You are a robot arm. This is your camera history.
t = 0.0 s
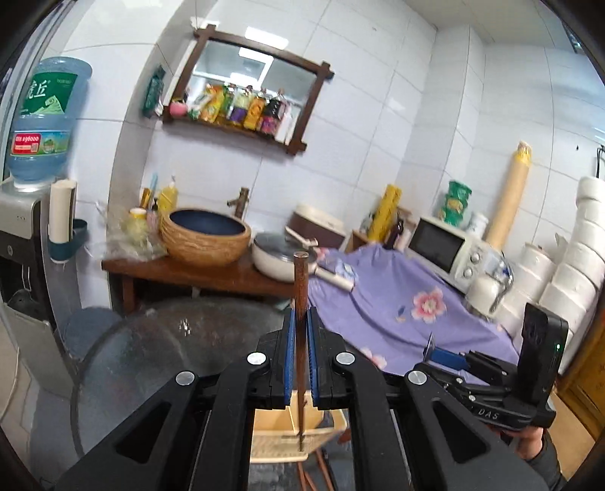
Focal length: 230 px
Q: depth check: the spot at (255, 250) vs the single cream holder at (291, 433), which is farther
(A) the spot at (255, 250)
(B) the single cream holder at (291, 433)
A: (A) the spot at (255, 250)
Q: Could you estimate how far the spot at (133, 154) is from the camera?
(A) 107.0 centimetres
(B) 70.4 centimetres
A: (B) 70.4 centimetres
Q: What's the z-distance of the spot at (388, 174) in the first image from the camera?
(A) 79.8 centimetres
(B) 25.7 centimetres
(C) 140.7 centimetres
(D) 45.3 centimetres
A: (C) 140.7 centimetres
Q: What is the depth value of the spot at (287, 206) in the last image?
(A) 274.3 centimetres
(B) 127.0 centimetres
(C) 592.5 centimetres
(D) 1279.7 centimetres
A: (B) 127.0 centimetres
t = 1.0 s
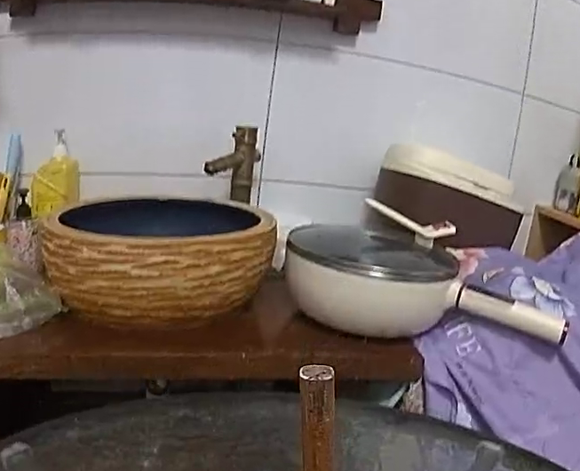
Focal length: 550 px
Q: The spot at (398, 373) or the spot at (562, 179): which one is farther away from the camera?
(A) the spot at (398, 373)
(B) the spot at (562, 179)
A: (B) the spot at (562, 179)
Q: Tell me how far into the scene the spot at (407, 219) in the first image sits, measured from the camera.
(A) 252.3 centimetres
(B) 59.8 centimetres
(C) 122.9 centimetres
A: (C) 122.9 centimetres
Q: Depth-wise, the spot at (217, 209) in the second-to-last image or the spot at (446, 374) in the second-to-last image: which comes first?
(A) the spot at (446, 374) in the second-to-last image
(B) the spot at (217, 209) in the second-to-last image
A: (A) the spot at (446, 374) in the second-to-last image
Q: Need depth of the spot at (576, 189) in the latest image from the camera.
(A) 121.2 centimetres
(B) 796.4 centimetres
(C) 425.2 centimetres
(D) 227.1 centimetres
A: (A) 121.2 centimetres
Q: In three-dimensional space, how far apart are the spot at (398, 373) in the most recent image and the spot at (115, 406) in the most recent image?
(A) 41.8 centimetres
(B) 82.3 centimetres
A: (A) 41.8 centimetres
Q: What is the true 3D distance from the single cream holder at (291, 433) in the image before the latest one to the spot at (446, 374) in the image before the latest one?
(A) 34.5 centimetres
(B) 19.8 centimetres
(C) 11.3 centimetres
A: (B) 19.8 centimetres
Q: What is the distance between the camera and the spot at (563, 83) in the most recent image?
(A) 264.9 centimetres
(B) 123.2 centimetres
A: (B) 123.2 centimetres
